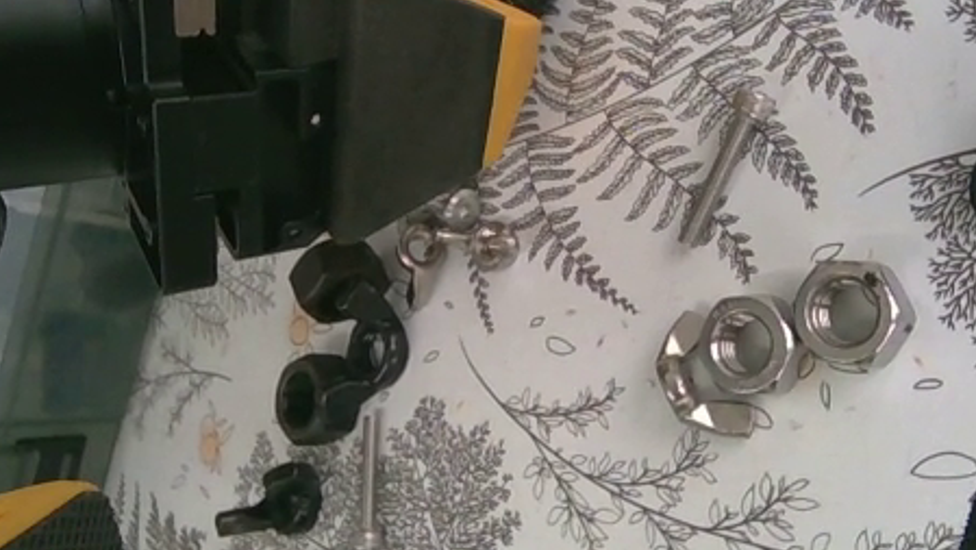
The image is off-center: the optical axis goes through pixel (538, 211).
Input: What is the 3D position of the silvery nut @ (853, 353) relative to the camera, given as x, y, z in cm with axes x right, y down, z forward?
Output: (5.6, 2.5, 15.1)
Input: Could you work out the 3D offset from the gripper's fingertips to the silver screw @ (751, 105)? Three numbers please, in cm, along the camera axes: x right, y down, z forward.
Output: (4.3, -5.6, 8.2)
